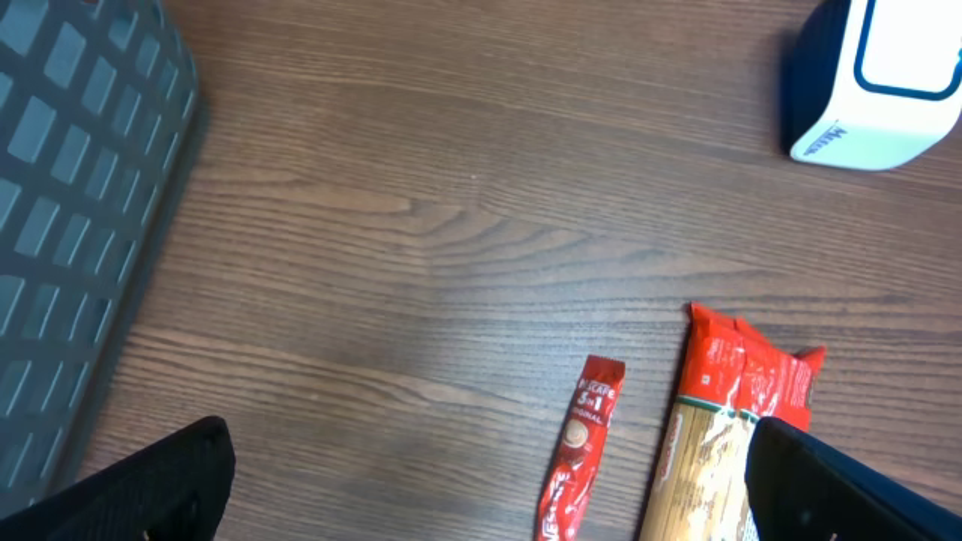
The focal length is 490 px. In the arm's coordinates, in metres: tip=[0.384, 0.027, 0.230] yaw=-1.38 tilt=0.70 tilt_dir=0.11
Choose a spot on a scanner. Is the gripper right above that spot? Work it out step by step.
Scanner: pixel (881, 83)
Where the gripper would land: (457, 409)
Error right in the image ≈ 0.273 m
Error up in the image ≈ 0.210 m
Image right, in the arm's axes = (cos(yaw), sin(yaw)) = (cos(-1.38), sin(-1.38)) = (0.190, -0.982)
Image up, in the arm's axes = (-sin(yaw), cos(yaw)) = (0.982, 0.190)
Move = error right × image right + error up × image up = 0.273 × (0.190, -0.982) + 0.210 × (0.982, 0.190) = (0.258, -0.228) m
Target = tip + move = (0.384, 0.027) + (0.258, -0.228) = (0.642, -0.201) m
Distance to move = √(0.258² + (-0.228)²) = 0.344 m
Lined up (within 0.02 m)? 0.344 ≥ 0.02, so no
